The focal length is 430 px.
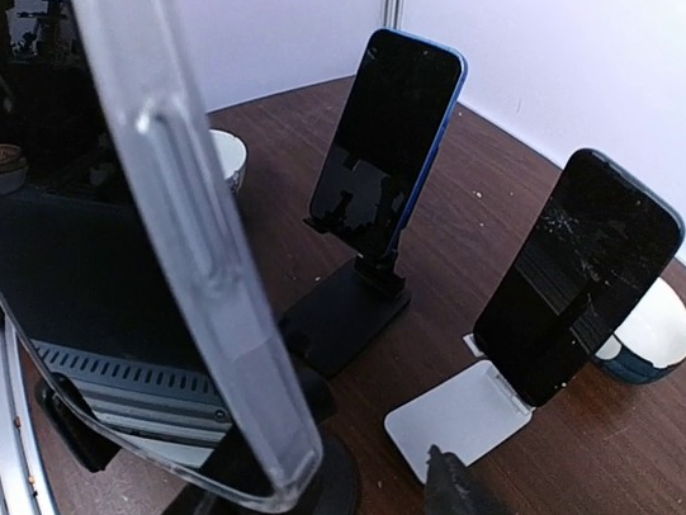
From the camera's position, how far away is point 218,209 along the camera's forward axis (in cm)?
4.2

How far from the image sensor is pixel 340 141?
0.286 meters

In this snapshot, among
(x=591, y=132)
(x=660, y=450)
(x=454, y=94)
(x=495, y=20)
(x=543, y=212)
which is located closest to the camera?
(x=543, y=212)

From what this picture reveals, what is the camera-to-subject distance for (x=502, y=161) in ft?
1.860

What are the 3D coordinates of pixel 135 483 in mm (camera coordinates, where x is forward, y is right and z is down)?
(254, -147, 164)

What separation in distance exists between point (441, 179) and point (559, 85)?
0.832 ft

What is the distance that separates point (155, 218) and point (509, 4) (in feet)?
2.302

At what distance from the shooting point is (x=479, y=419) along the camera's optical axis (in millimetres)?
304

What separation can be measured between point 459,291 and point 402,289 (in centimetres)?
5.8

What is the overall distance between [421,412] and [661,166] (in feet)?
1.519

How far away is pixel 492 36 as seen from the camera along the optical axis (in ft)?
1.987

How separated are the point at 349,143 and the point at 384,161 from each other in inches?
1.17

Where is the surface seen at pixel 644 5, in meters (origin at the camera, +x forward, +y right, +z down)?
(0.386, 0.387, -0.313)

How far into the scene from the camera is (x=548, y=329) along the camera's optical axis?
0.721ft

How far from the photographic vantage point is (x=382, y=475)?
279 mm

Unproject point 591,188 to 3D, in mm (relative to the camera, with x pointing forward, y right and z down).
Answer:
(185, 122, -33)

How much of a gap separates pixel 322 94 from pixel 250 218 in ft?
1.059

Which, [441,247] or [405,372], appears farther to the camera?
[441,247]

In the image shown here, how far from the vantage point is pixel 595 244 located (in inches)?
7.40

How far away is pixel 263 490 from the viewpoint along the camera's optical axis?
0.059m

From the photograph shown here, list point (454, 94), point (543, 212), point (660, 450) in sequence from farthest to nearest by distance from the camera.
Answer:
point (660, 450) → point (454, 94) → point (543, 212)

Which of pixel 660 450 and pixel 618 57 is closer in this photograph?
pixel 660 450

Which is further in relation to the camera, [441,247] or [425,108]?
[441,247]
